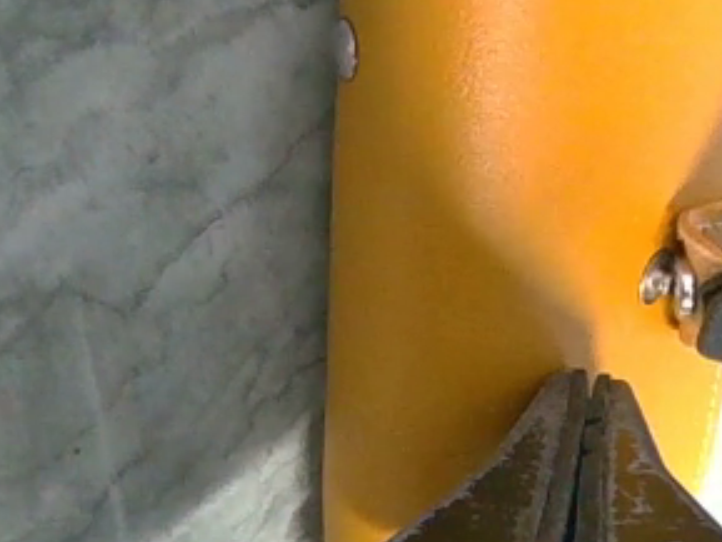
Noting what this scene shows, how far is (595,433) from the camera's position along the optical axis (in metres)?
0.115

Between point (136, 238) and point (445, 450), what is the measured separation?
4.5 cm

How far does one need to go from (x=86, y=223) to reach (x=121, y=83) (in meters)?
0.015

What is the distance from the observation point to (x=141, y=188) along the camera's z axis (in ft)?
0.391

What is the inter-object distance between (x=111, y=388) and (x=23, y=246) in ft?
0.067

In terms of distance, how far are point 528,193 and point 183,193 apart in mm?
37

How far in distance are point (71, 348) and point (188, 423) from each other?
1.9cm

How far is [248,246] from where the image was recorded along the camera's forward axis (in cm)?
13.0

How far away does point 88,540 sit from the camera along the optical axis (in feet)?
0.437

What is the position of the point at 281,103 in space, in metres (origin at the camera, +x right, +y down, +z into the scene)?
(-0.008, -0.019, 0.126)

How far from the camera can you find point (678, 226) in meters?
0.143

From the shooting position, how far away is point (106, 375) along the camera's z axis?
0.411 ft

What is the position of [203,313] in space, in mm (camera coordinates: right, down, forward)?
(-17, 5, 130)

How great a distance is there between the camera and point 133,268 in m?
0.122

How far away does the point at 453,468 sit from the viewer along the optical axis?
0.138 m

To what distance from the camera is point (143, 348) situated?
0.417 feet

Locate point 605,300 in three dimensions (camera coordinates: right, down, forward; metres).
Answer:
(0.032, 0.004, 0.140)
